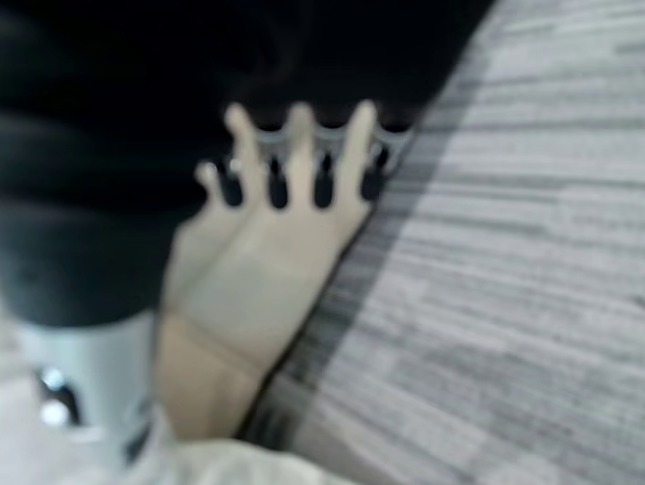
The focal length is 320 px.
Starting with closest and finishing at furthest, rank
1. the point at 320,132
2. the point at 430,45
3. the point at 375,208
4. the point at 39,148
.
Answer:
the point at 39,148, the point at 430,45, the point at 320,132, the point at 375,208

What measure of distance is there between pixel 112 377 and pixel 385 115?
0.099 metres

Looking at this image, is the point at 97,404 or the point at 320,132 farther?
the point at 320,132

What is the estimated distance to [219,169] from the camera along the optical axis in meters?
0.130

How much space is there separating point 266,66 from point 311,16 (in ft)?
0.040

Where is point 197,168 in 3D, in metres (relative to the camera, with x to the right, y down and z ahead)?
(-0.027, -0.016, 0.069)

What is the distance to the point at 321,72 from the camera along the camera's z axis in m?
0.074

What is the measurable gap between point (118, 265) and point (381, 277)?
50.2 cm

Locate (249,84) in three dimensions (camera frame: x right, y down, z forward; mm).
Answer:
(-15, -32, 67)

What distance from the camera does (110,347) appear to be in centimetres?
7.2

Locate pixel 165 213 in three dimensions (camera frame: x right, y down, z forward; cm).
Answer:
(-3.3, -0.6, 6.7)

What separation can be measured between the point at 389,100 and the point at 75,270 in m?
0.080

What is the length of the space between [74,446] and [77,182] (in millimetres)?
179

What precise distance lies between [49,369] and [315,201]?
117 millimetres

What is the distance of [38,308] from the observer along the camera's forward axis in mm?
64

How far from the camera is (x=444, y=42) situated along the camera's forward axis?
0.234 ft

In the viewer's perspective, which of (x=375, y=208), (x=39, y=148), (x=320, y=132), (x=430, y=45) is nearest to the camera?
(x=39, y=148)

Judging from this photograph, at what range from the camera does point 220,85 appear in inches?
2.43

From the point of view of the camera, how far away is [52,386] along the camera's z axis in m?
0.073

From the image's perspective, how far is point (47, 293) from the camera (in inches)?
2.48

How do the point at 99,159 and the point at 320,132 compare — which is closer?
the point at 99,159

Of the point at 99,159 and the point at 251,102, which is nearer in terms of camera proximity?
the point at 99,159

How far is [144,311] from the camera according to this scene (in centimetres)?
7.6
